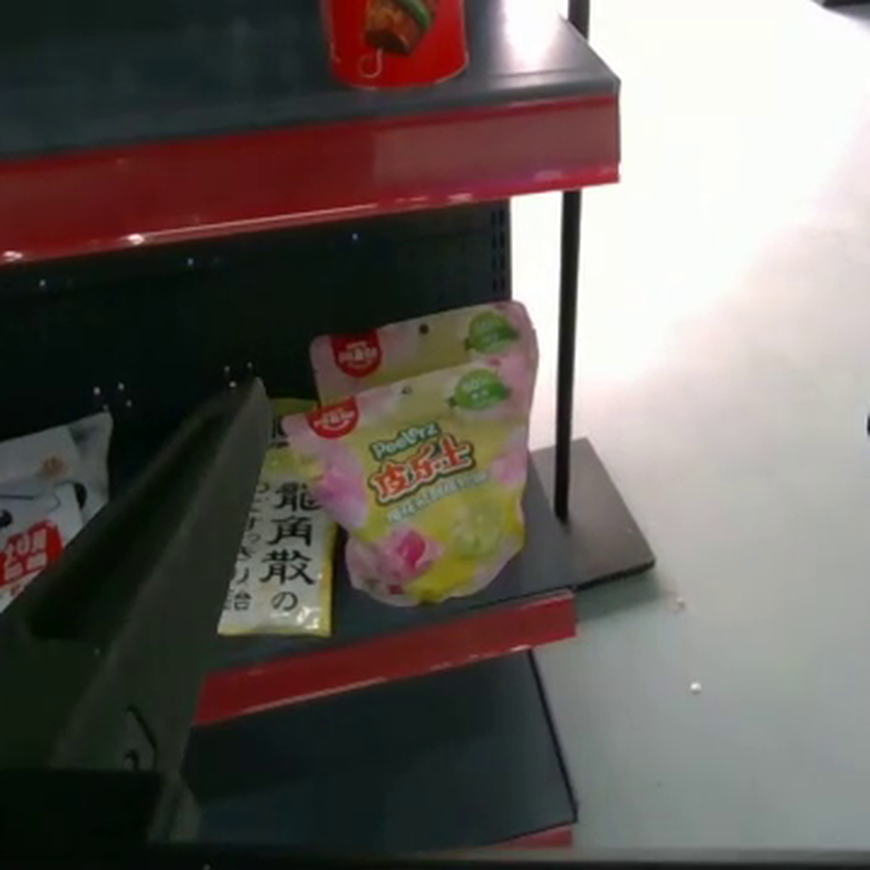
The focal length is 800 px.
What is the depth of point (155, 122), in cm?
33.4
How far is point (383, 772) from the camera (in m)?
0.959
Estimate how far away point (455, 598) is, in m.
0.666
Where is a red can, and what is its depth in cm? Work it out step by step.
Pixel: (397, 37)
Endpoints: (329, 43), (465, 43)
Size in pixels = 465 − 329 = 136 px
Real size ≈ 6.0 cm
Depth = focal length × real size ÷ size in pixels = 800 × 6.0 ÷ 136 = 35.3 cm
